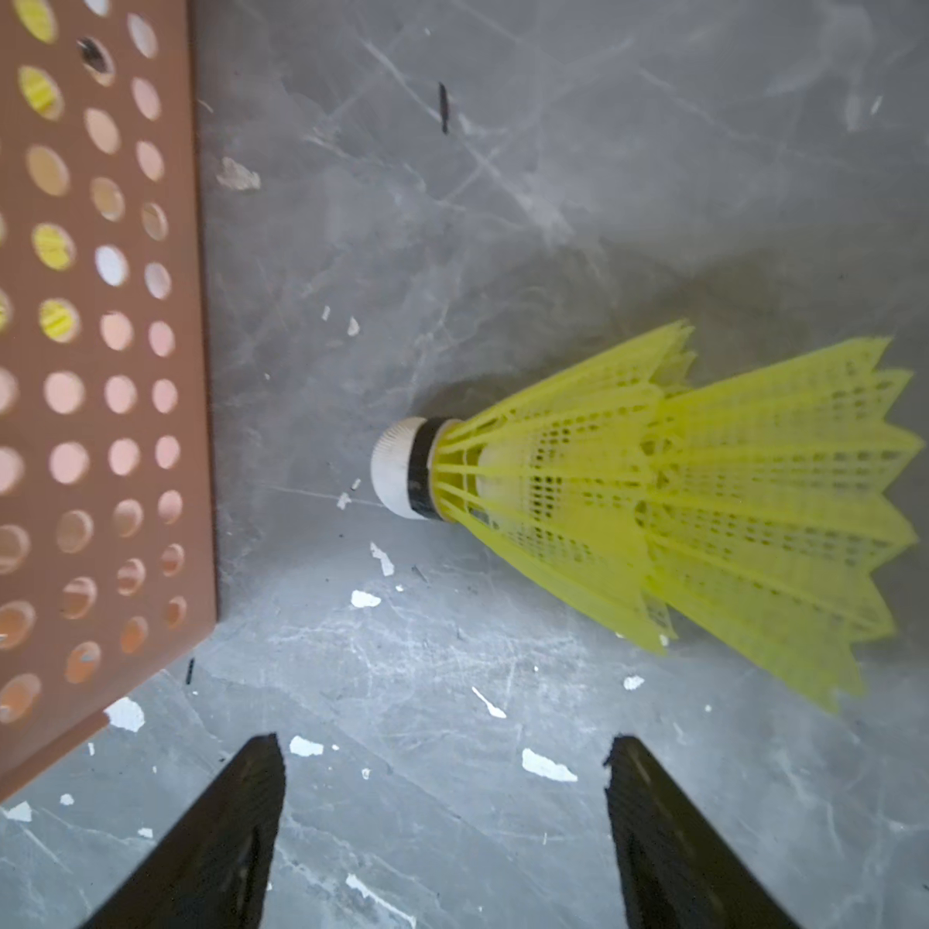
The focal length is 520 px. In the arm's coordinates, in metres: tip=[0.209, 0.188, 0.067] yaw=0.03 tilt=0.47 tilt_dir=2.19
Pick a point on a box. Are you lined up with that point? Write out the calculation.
Box: at (59, 361)
Going straight down, the gripper lands at: (492, 636)
Gap right in the picture ~ -0.090 m
Gap up in the picture ~ 0.071 m
Picture right, in the arm's axes = (cos(yaw), sin(yaw)) = (cos(0.03), sin(0.03)) = (1.000, 0.030)
Picture up, in the arm's axes = (-sin(yaw), cos(yaw)) = (-0.030, 1.000)
Move = gap right * picture right + gap up * picture up = -0.090 * (1.000, 0.030) + 0.071 * (-0.030, 1.000) = (-0.092, 0.068) m
Goal = tip + move = (0.209, 0.188) + (-0.092, 0.068) = (0.117, 0.256) m
Length of the move = sqrt((-0.092)**2 + 0.068**2) = 0.114 m
Lined up (within 0.02 m)? 0.114 >= 0.02, so no
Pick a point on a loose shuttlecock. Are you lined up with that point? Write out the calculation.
Loose shuttlecock: at (639, 498)
Going straight down, the gripper lands at: (492, 636)
Gap right in the picture ~ 0.034 m
Gap up in the picture ~ 0.045 m
Picture right, in the arm's axes = (cos(yaw), sin(yaw)) = (cos(0.03), sin(0.03)) = (1.000, 0.030)
Picture up, in the arm's axes = (-sin(yaw), cos(yaw)) = (-0.030, 1.000)
Move = gap right * picture right + gap up * picture up = 0.034 * (1.000, 0.030) + 0.045 * (-0.030, 1.000) = (0.033, 0.046) m
Goal = tip + move = (0.209, 0.188) + (0.033, 0.046) = (0.242, 0.234) m
Length of the move = sqrt(0.033**2 + 0.046**2) = 0.057 m
Lined up (within 0.02 m)? 0.057 >= 0.02, so no
